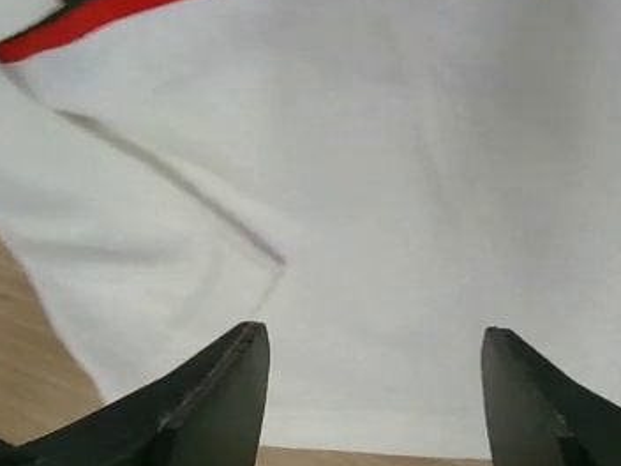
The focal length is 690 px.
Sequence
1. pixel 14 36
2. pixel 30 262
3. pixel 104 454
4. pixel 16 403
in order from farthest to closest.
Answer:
pixel 16 403
pixel 30 262
pixel 14 36
pixel 104 454

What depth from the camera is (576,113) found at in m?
0.24

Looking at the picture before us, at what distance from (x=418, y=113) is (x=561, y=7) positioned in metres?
0.07

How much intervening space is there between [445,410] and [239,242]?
123 mm

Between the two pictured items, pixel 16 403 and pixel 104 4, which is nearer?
pixel 104 4

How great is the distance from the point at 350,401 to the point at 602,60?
0.19 m

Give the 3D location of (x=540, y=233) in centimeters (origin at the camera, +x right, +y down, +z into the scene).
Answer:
(8.9, 0.0, 26.0)

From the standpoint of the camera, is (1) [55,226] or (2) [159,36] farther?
(1) [55,226]

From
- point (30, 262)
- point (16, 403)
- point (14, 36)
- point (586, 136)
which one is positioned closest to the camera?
point (586, 136)

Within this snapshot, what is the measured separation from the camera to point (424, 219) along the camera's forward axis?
0.923 ft

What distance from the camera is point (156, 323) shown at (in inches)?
14.73

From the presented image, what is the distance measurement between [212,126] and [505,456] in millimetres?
226

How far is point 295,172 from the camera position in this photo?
0.30 m

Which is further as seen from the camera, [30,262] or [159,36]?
[30,262]

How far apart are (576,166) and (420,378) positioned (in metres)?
0.12

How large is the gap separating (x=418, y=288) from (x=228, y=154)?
0.342ft

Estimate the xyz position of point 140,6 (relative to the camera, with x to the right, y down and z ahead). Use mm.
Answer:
(-72, -97, 308)

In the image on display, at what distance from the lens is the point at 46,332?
16.50 inches

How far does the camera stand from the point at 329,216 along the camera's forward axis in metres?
0.30

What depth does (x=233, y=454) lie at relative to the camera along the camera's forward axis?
123mm

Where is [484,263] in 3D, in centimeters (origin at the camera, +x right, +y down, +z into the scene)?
(7.1, 1.3, 27.5)

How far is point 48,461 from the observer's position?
7.7 cm

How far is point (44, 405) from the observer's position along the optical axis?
1.452ft
